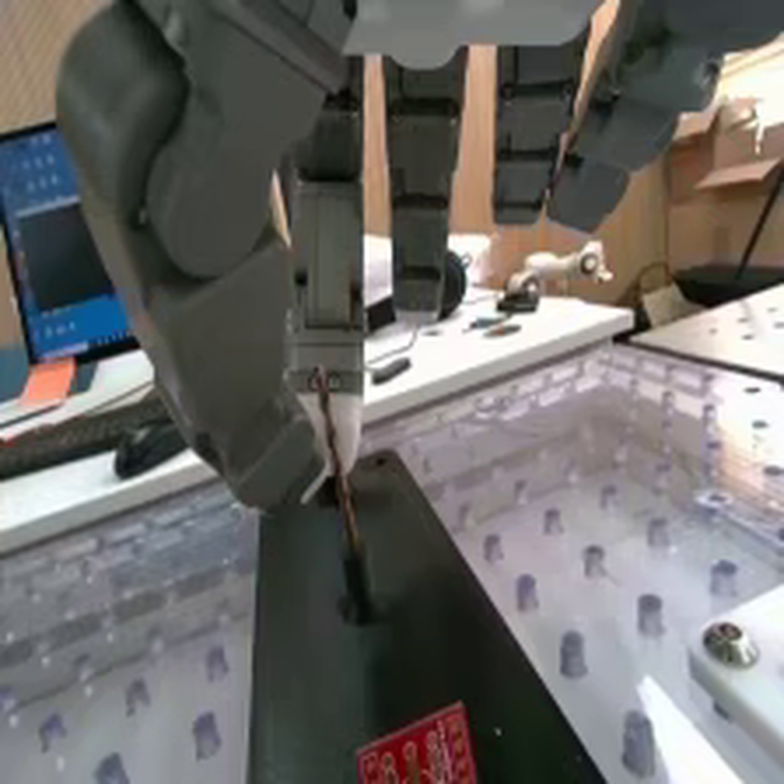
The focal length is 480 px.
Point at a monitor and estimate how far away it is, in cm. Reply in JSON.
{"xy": [68, 299], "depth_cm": 85.5}
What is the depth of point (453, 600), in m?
0.139
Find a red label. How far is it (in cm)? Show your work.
Position in the image: (435, 750)
Opposite edges: (372, 743), (467, 743)
Span in pixels = 467 − 372 = 95 px
Real span ≈ 1.6 cm
Depth = focal length × real span / span in pixels = 480 × 1.6 / 95 = 8.1 cm
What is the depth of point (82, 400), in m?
1.070
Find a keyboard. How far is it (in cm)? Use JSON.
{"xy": [78, 435], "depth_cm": 72.6}
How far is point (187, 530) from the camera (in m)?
0.243
